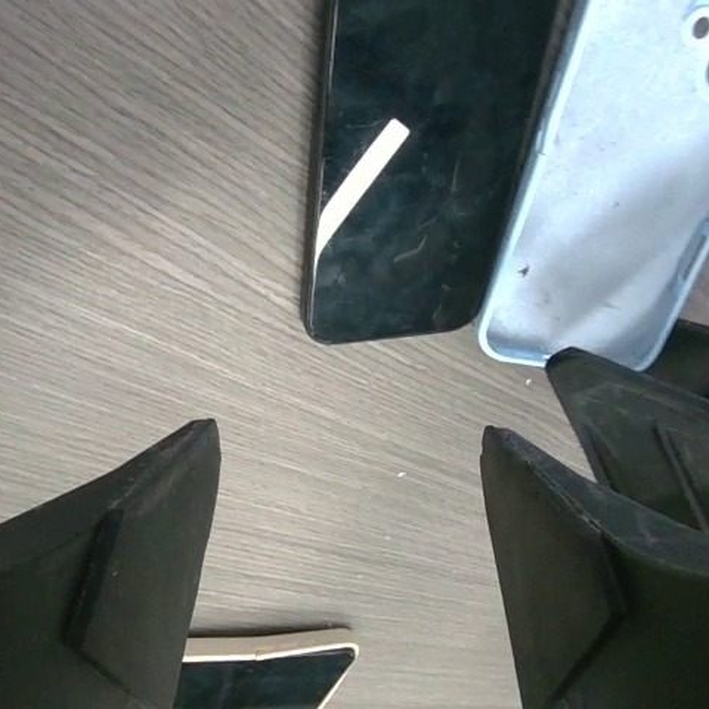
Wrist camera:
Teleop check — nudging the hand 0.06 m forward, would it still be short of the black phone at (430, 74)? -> Yes.
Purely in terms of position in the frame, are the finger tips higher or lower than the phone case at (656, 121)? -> Lower.
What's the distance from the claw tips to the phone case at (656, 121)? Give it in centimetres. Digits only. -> 15.3
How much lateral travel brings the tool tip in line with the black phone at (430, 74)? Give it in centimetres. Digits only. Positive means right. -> +2.4
